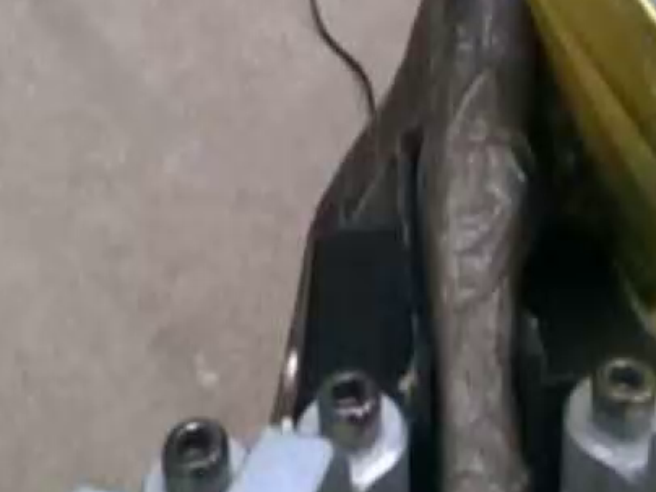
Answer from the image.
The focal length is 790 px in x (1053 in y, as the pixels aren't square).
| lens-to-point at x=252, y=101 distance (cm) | 86.0 |
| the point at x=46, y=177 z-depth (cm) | 81.2 |
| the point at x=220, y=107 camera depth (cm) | 85.6 |
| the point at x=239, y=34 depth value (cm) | 93.1 |
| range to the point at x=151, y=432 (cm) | 63.5 |
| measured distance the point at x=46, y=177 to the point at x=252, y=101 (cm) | 21.6 |
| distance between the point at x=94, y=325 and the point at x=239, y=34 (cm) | 34.4 |
